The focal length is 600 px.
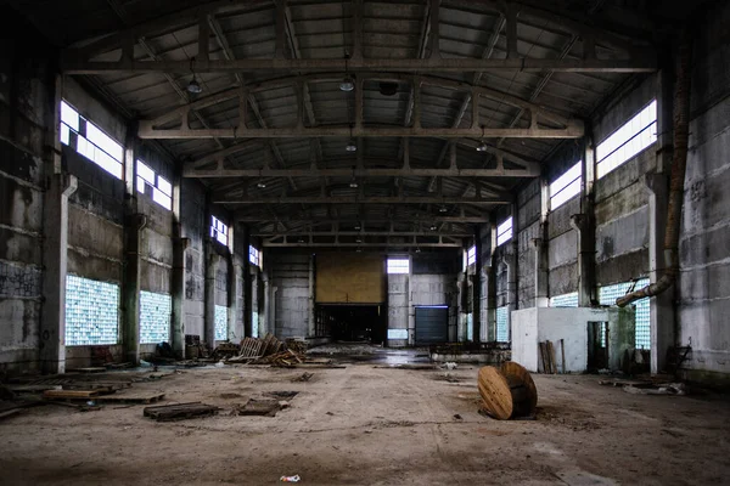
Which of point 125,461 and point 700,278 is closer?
point 125,461

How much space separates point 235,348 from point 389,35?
49.0 feet

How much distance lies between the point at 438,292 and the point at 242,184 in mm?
19825

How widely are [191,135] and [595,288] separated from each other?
46.8 feet

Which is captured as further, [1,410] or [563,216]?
[563,216]

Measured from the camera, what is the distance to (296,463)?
638 cm

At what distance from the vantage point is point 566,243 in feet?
74.7

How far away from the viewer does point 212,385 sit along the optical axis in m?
14.5

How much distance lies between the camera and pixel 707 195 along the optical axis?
13.8 metres

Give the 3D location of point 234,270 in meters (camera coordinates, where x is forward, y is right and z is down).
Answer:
(34.25, -7.52, 1.57)

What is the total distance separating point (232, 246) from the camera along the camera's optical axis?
112 ft

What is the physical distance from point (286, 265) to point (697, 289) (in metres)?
33.6

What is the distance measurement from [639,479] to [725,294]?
8.96 meters

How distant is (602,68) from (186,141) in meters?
16.0

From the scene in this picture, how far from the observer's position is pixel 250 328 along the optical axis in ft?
123

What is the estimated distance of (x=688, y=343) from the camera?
14484 mm

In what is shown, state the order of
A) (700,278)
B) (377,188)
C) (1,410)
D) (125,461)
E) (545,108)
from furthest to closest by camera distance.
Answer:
(377,188), (545,108), (700,278), (1,410), (125,461)

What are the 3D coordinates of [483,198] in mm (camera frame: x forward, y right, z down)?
(28422, 5659, -2119)

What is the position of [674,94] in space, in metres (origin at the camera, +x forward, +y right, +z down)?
(15.23, 7.92, -3.81)

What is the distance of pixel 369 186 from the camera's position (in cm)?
3603

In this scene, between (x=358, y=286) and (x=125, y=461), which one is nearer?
(x=125, y=461)

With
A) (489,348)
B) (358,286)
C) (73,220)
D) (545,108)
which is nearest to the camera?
(73,220)

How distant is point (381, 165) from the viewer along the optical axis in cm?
3259
